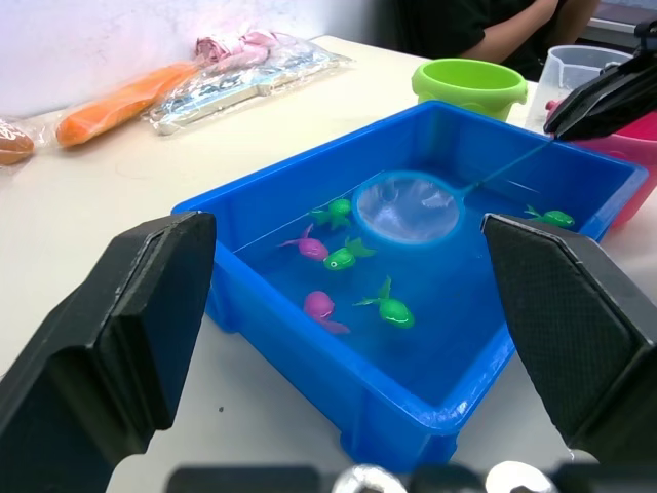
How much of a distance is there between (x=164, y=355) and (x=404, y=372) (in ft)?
0.569

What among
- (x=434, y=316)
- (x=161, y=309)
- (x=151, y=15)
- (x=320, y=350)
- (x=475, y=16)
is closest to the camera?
(x=161, y=309)

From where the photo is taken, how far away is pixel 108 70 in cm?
55.8

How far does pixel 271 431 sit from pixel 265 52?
0.636m

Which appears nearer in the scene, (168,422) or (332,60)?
(168,422)

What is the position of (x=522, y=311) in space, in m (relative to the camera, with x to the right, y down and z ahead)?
(0.039, 0.013, 0.081)

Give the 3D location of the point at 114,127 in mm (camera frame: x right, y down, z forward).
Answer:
(-261, -147, 496)

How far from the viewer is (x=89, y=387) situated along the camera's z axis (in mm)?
56

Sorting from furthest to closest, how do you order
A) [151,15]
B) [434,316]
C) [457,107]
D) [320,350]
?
[151,15], [457,107], [434,316], [320,350]

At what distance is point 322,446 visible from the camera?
0.200m

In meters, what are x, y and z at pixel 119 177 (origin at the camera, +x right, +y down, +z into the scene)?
(-0.214, -0.073, 0.417)

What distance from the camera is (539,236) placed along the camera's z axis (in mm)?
75

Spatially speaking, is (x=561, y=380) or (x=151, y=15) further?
(x=151, y=15)

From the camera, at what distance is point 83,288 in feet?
0.199

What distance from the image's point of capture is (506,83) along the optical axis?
0.418 meters

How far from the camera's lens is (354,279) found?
26.8 cm

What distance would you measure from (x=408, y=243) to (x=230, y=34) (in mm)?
562

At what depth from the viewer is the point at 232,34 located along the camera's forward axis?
26.28 inches

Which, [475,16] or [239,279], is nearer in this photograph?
[239,279]

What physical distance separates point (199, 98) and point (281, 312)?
0.444 meters

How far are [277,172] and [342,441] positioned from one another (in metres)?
0.165

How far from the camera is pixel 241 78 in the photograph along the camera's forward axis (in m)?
0.583

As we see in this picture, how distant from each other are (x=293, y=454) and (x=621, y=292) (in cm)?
17.6
